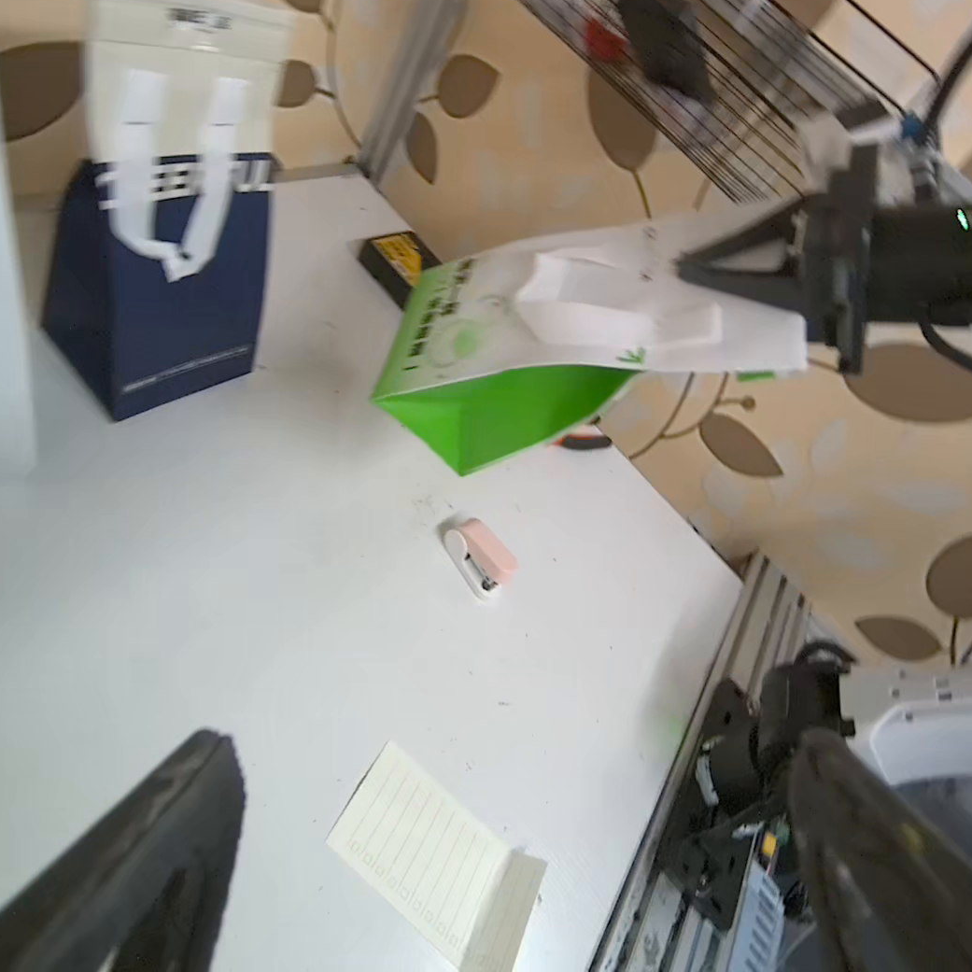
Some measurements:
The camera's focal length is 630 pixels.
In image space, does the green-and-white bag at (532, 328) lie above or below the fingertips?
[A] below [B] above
[B]
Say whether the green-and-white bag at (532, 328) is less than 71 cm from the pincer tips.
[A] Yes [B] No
[A]
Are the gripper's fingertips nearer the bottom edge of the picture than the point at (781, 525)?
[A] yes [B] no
[A]
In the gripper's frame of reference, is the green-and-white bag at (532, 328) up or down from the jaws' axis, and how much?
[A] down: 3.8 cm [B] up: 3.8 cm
[A]
